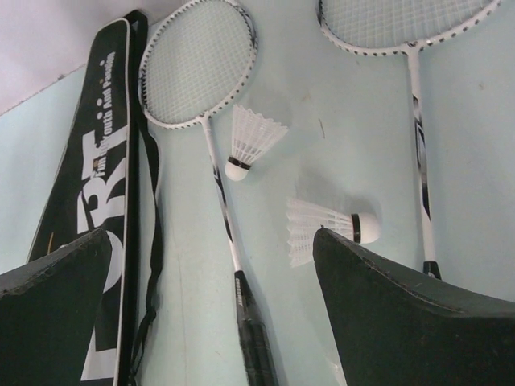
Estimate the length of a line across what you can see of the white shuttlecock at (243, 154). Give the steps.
Physical size ≈ 7.5 cm
Edge pixels: (232, 178), (262, 116)
Apparent size = √((262 - 232)² + (178 - 116)²) = 69 px
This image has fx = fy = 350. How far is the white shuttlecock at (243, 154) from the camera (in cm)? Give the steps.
Distance = focal length · physical size / apparent size = 350 · 7.5 / 69 = 38.0 cm
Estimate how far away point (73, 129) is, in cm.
59.7
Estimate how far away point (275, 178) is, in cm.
37.6
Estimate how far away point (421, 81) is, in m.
0.329
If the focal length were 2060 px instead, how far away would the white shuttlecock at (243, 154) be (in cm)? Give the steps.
Distance = focal length · physical size / apparent size = 2060 · 7.5 / 69 = 223.9 cm
